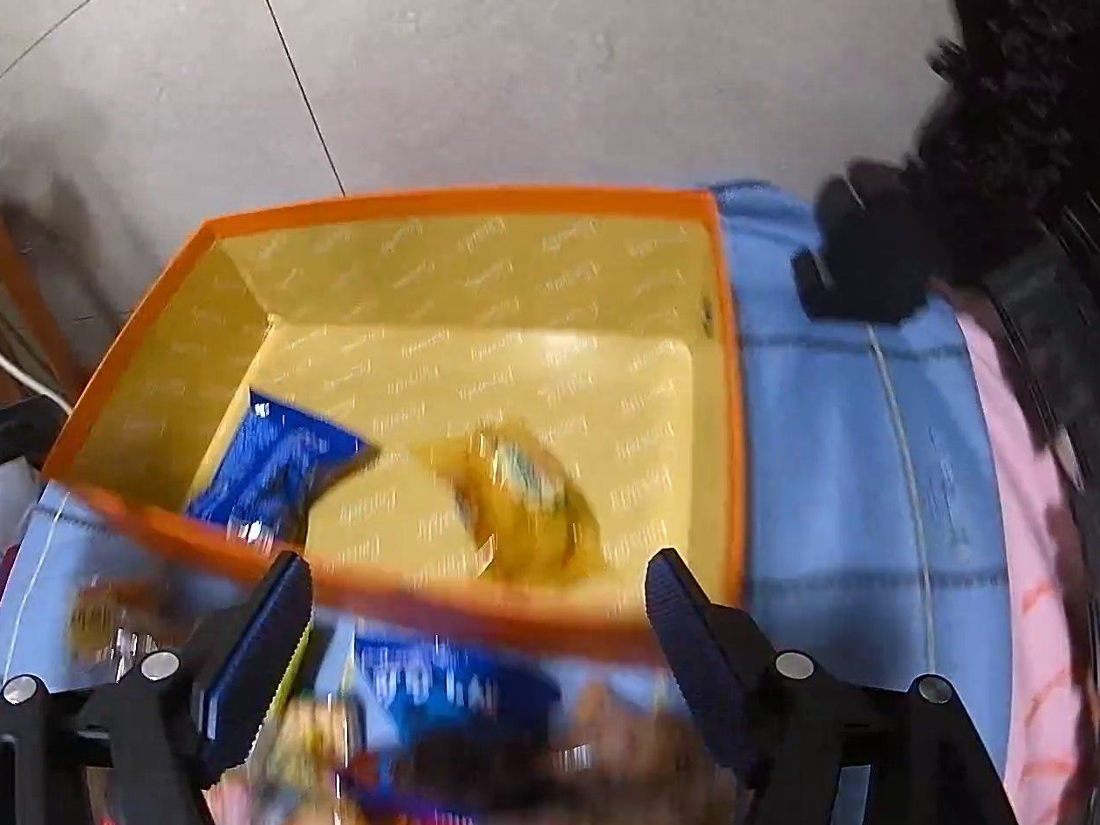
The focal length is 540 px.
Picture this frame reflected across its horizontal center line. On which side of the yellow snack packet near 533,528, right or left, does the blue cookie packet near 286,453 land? Left
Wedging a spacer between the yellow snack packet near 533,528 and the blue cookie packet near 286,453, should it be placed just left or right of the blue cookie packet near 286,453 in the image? Right
